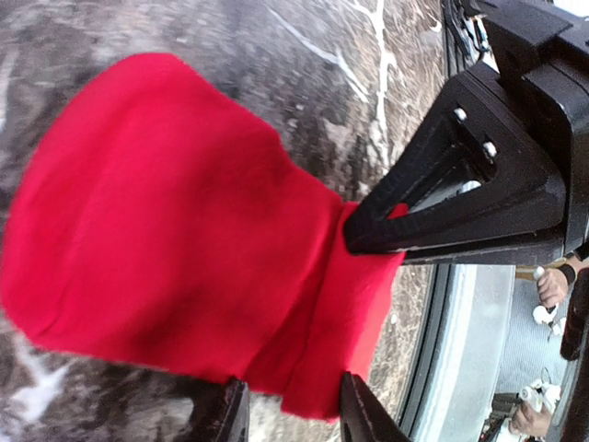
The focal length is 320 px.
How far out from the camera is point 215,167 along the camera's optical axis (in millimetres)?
88

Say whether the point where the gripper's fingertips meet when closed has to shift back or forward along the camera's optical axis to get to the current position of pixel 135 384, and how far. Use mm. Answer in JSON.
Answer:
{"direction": "back", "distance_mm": 17}

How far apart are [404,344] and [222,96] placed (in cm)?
17.4

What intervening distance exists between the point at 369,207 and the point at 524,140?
0.06 m

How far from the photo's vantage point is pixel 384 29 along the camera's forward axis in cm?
17.8

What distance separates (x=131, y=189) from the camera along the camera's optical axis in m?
0.07

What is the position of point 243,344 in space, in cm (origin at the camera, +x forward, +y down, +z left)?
(9.5, 3.9, 1.4)

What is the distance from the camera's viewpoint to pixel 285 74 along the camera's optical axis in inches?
4.55

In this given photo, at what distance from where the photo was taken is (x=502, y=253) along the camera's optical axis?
3.46 inches

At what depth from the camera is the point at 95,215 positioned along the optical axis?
66mm

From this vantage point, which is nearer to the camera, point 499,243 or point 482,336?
point 499,243

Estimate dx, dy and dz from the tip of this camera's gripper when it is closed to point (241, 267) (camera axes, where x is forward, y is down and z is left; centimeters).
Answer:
(0.4, -3.8, 1.6)

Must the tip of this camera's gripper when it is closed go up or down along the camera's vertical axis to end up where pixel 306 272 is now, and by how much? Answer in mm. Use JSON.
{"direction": "up", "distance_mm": 35}

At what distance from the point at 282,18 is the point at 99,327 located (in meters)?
0.13

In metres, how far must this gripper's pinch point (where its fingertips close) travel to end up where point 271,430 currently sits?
0.04

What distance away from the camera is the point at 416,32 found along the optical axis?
221 millimetres

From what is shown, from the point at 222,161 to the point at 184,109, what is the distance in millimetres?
19

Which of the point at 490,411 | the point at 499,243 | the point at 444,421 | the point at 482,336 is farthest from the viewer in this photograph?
the point at 490,411

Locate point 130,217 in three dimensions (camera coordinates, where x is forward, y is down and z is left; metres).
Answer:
(0.072, -0.001, 0.039)

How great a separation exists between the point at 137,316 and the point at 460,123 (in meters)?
0.12

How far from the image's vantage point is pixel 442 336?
227mm

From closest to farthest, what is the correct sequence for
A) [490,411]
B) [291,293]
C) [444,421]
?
[291,293] < [444,421] < [490,411]

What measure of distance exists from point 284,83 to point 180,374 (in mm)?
109

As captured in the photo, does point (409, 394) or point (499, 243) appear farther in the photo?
point (409, 394)

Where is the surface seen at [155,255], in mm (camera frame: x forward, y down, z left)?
(77, 9, 34)

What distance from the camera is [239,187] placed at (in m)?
0.09

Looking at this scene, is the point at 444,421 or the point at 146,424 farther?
the point at 444,421
